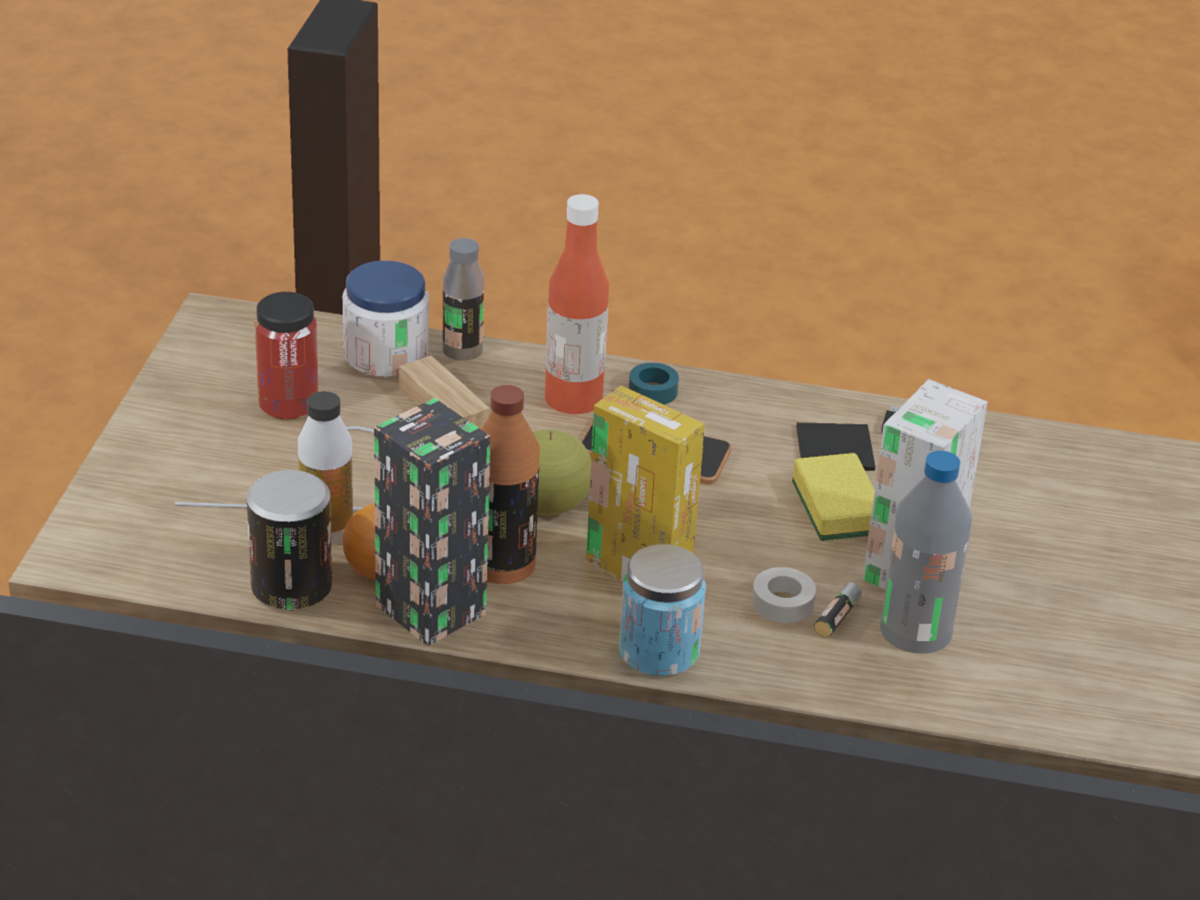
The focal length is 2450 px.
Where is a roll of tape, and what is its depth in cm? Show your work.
Position in the image: (783, 605)
Endpoints: (753, 591), (814, 598)
Apparent span = √((814 - 753)² + (598 - 591)²) = 61 px
Actual span ≈ 5.6 cm
Depth = focal length × actual span / apparent span = 2450 × 5.6 / 61 = 224.9 cm
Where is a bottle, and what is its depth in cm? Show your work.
Position in the image: (577, 315)
Endpoints: (548, 303), (607, 305)
Apparent span = √((607 - 548)² + (305 - 303)²) = 59 px
Actual span ≈ 5.8 cm
Depth = focal length × actual span / apparent span = 2450 × 5.8 / 59 = 240.8 cm
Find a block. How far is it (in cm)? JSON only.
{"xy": [441, 386], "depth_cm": 247.4}
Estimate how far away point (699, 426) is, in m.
2.17
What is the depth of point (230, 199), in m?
4.43
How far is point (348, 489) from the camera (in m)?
2.28
